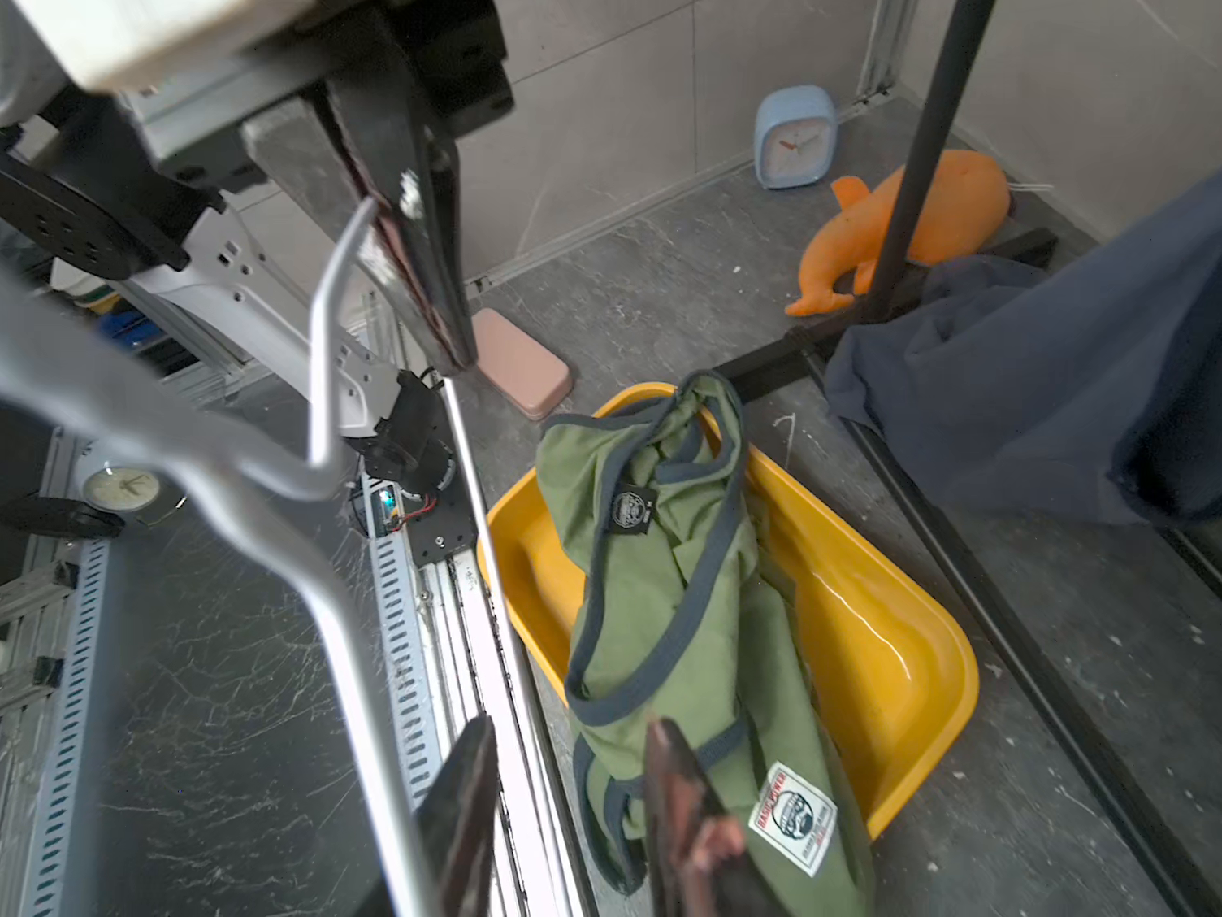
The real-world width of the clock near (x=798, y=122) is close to 9.7 centimetres.
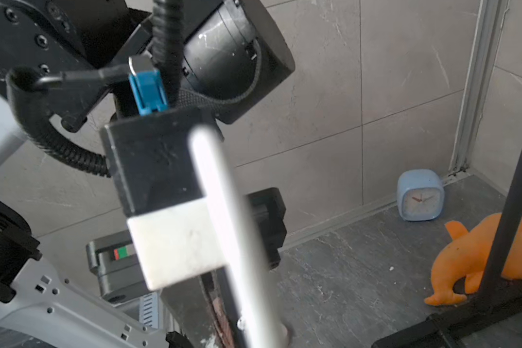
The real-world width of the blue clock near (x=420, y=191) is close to 9.4 centimetres.
